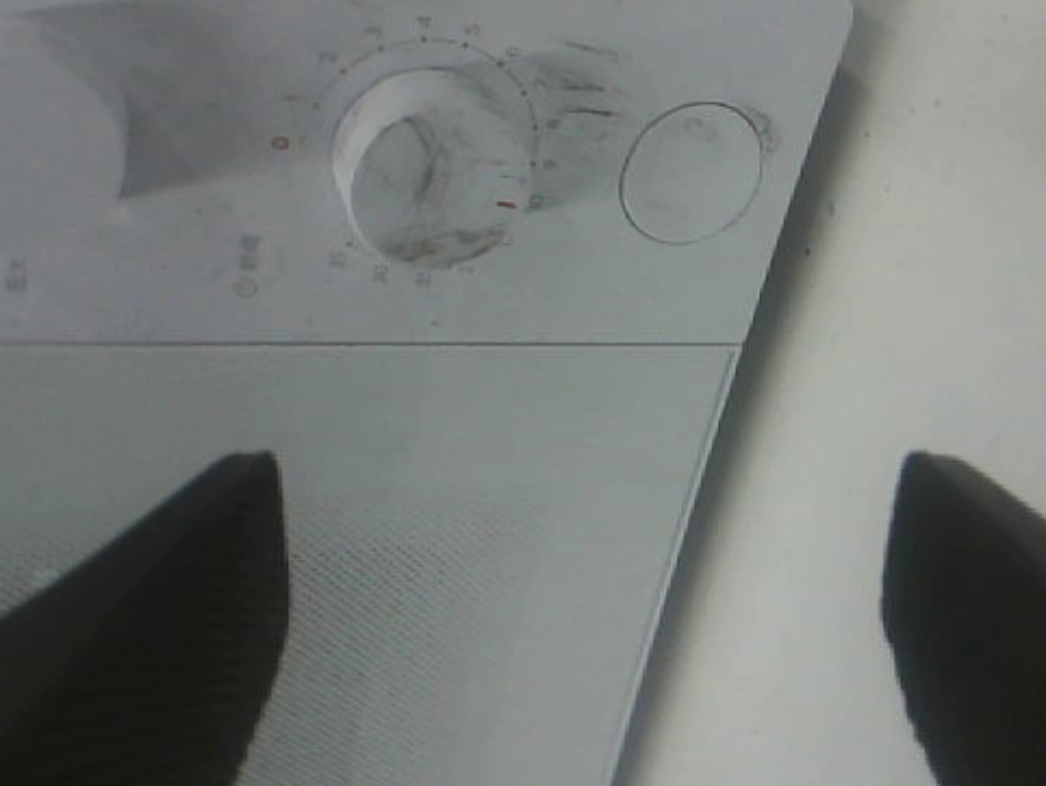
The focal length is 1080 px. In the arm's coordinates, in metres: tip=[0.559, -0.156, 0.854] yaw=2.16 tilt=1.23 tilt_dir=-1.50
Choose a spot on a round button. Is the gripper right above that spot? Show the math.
Round button: at (693, 172)
Spot straight below the gripper: right of the picture
Offset right in the picture ~ -0.100 m
Offset up in the picture ~ 0.064 m
Picture right, in the arm's axes = (cos(yaw), sin(yaw)) = (cos(2.16), sin(2.16)) = (-0.556, 0.831)
Picture up, in the arm's axes = (-sin(yaw), cos(yaw)) = (-0.831, -0.556)
Move = offset right * picture right + offset up * picture up = -0.100 * (-0.556, 0.831) + 0.064 * (-0.831, -0.556) = (0.002, -0.119) m
Target = tip + move = (0.559, -0.156) + (0.002, -0.119) = (0.561, -0.275) m
Length of the move = sqrt(0.002**2 + (-0.119)**2) = 0.119 m
Lined up (within 0.02 m)? 0.119 >= 0.02, so no
